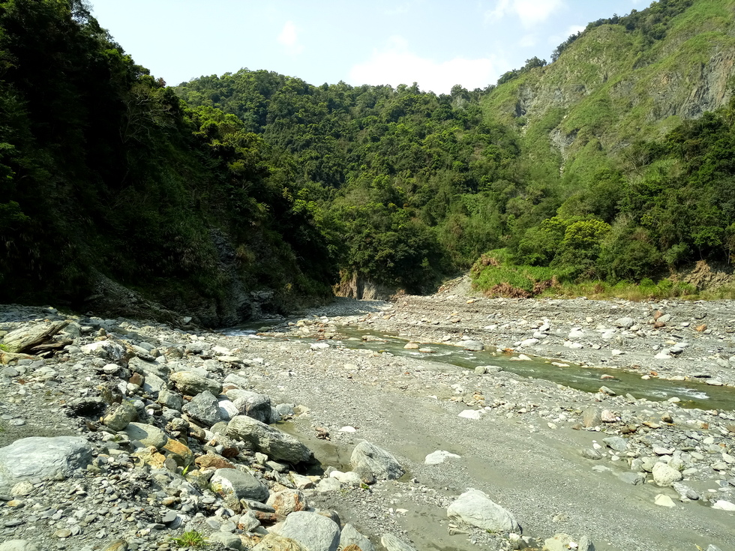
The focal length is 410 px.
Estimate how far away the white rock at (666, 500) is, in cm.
644.5
